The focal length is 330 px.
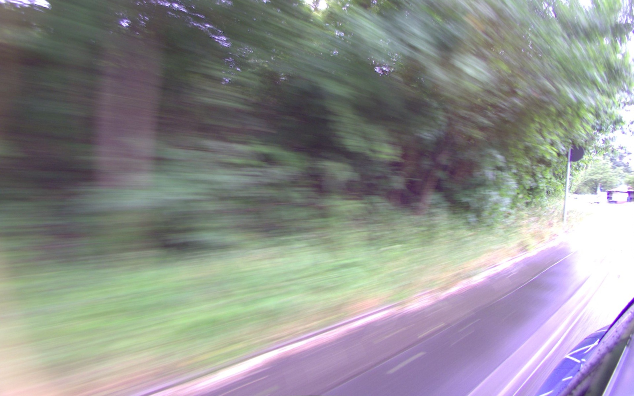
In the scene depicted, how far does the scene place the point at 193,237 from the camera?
3.70 meters

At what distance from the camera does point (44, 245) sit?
3.83 meters

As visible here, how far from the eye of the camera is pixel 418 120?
5.70 metres

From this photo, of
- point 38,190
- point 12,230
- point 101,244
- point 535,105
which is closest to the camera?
point 101,244

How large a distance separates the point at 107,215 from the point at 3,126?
4.42m

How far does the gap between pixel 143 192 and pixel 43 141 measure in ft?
12.4

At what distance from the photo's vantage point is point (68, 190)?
182 inches

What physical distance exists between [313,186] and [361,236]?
90.9 inches

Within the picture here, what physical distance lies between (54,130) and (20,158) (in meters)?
0.87

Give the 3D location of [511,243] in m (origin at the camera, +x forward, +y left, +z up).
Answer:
(6.80, -4.13, -0.99)

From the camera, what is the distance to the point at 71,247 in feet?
11.8

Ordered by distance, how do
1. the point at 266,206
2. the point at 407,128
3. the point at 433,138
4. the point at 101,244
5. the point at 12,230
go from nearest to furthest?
the point at 101,244
the point at 12,230
the point at 407,128
the point at 266,206
the point at 433,138

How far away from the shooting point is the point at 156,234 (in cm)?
411

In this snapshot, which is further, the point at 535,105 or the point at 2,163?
the point at 535,105

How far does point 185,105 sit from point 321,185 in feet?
15.7

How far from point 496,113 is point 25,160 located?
1001 centimetres

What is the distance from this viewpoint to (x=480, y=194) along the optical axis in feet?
27.3

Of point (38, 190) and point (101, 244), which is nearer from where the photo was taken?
point (101, 244)

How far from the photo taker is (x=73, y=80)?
2.86 meters

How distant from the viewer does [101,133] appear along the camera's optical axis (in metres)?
6.60

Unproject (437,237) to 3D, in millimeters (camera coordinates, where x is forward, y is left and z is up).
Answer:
(6841, -2604, -865)

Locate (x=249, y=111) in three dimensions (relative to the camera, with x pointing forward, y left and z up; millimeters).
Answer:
(4364, 848, 1067)

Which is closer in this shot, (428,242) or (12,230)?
(12,230)
